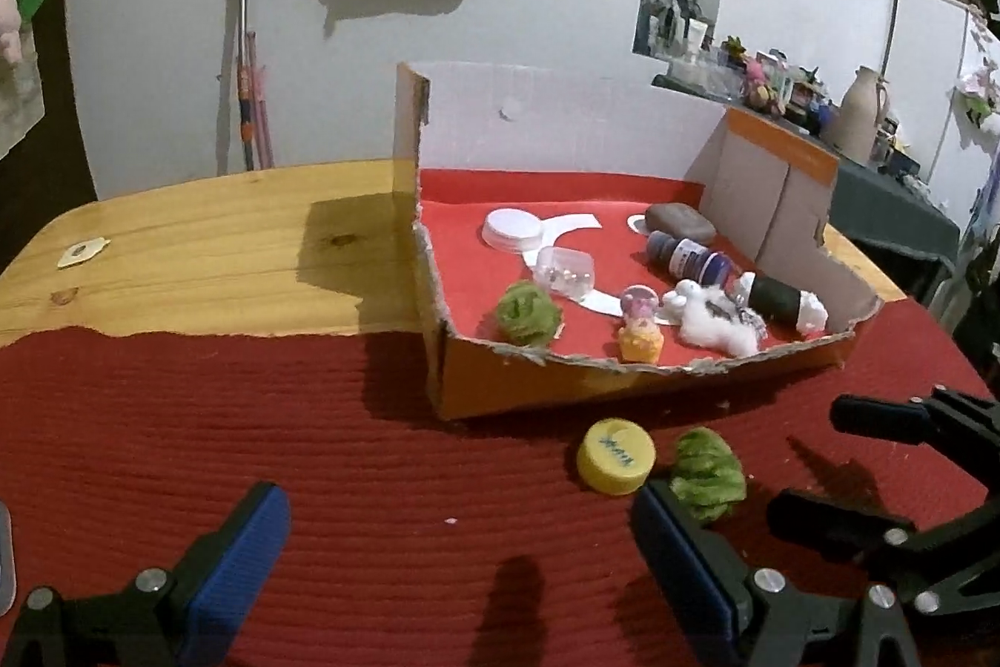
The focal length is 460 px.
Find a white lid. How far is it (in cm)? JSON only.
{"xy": [509, 228], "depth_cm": 28.2}
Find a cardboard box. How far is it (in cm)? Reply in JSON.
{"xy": [485, 137], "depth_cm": 30.1}
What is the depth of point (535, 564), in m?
0.143
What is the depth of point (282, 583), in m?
0.131
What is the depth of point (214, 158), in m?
1.144
